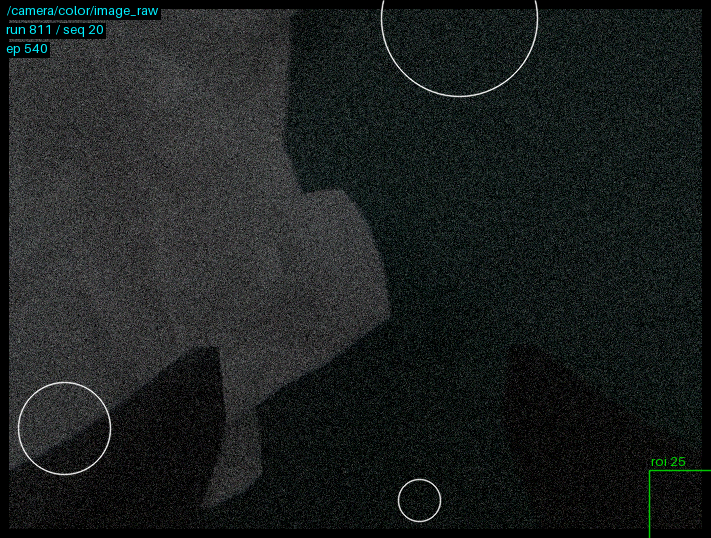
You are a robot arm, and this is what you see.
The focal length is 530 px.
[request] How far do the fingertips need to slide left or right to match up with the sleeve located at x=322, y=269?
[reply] 1.3 centimeters to the left
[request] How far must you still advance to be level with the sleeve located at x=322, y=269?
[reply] 6.5 centimeters
